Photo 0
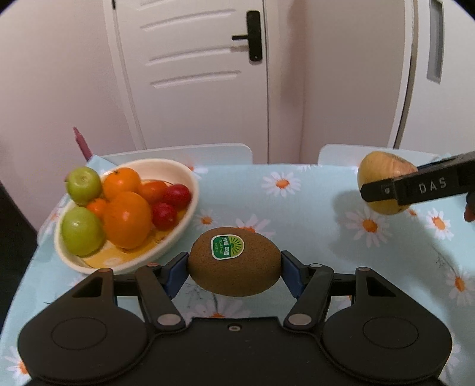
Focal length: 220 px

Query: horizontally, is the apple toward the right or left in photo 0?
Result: left
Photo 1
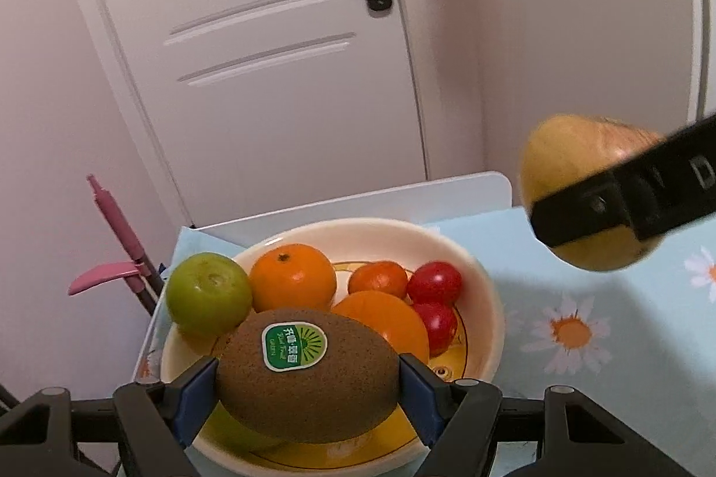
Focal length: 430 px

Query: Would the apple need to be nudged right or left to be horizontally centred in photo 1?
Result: right
